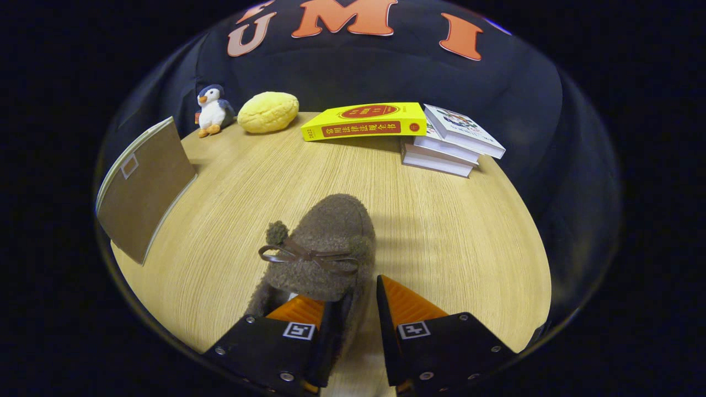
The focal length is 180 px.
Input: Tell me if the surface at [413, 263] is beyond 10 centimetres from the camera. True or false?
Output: true
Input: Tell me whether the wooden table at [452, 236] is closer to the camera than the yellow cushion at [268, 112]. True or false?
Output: true
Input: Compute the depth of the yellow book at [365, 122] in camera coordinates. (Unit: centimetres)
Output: 31 centimetres
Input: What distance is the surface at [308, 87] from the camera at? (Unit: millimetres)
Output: 513 millimetres
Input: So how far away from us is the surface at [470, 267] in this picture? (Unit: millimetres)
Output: 196 millimetres
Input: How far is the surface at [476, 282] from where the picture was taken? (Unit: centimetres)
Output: 18 centimetres
